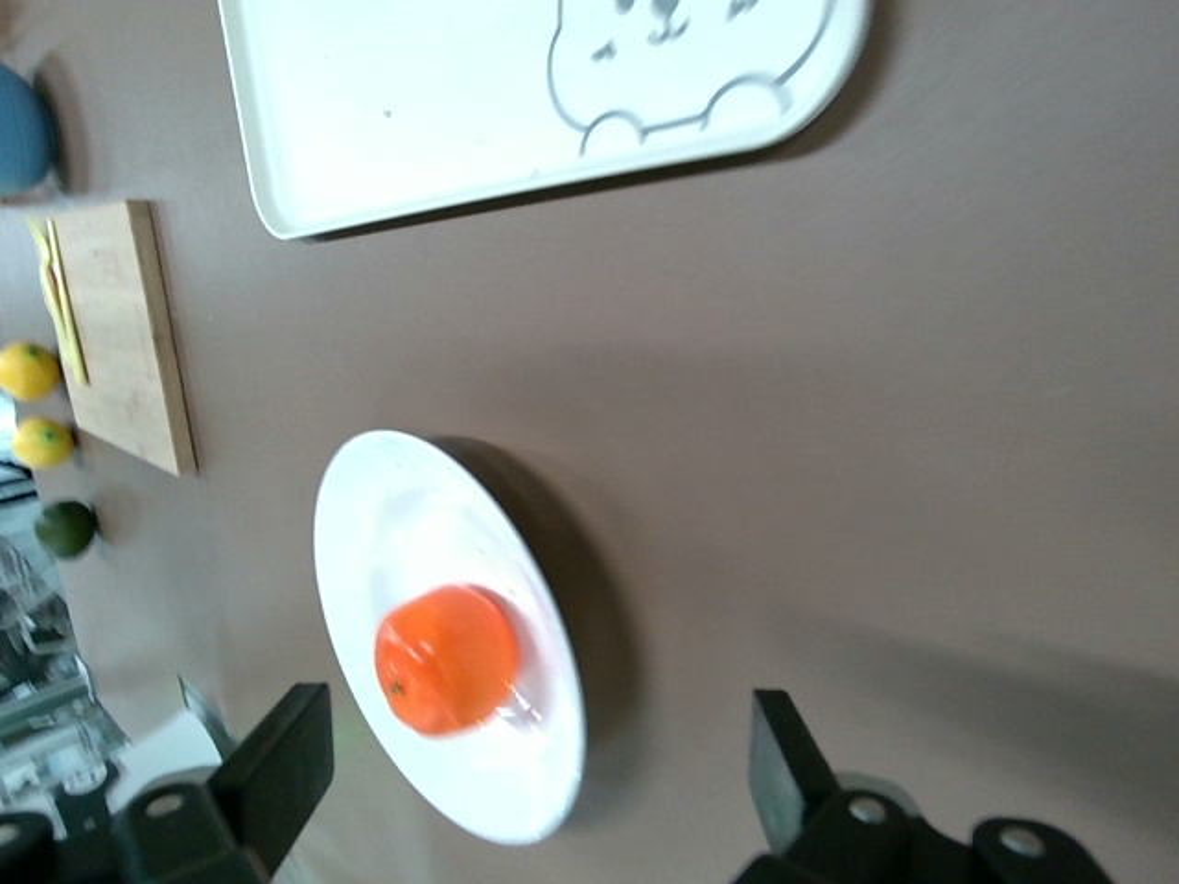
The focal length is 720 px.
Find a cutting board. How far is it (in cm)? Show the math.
Position in the image: (129, 406)
Opposite edges: (93, 209), (137, 455)
Size in the image = √((137 − 93)² + (455 − 209)²) = 250 px
Real size ≈ 23.4 cm
Depth = focal length × real size ÷ size in the image = 720 × 23.4 ÷ 250 = 67.4 cm
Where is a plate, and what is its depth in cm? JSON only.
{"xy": [408, 523], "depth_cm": 39.9}
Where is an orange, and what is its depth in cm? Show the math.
Position in the image: (448, 654)
Opposite edges: (383, 693), (510, 629)
Size in the image = √((510 − 383)² + (693 − 629)²) = 142 px
Real size ≈ 6.8 cm
Depth = focal length × real size ÷ size in the image = 720 × 6.8 ÷ 142 = 34.5 cm
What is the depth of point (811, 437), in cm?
24.2
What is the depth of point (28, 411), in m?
1.039
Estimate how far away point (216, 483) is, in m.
0.620
